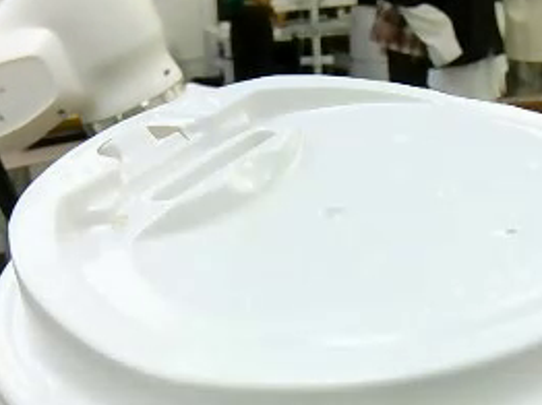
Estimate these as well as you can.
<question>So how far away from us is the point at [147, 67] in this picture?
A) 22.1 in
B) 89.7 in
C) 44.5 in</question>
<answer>A) 22.1 in</answer>
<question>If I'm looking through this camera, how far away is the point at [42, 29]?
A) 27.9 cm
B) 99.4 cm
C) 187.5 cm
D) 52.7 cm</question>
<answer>D) 52.7 cm</answer>
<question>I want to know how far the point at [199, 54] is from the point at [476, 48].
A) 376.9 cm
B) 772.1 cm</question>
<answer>A) 376.9 cm</answer>
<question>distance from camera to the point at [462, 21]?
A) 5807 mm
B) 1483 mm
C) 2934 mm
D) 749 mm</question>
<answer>C) 2934 mm</answer>
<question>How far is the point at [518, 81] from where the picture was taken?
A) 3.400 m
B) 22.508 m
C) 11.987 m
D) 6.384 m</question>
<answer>A) 3.400 m</answer>
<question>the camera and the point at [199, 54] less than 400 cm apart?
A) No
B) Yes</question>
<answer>A) No</answer>
